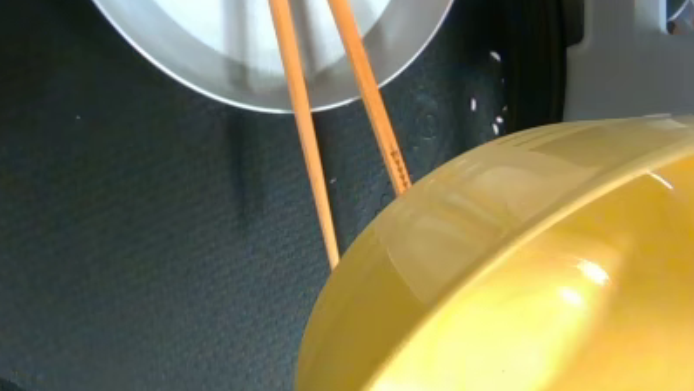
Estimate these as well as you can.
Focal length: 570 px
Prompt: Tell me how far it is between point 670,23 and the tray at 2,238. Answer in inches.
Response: 11.9

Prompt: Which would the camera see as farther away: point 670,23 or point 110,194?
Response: point 670,23

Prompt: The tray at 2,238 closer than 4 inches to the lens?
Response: Nope.

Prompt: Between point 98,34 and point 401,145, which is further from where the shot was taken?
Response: point 401,145

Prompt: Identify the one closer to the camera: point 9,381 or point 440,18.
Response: point 9,381

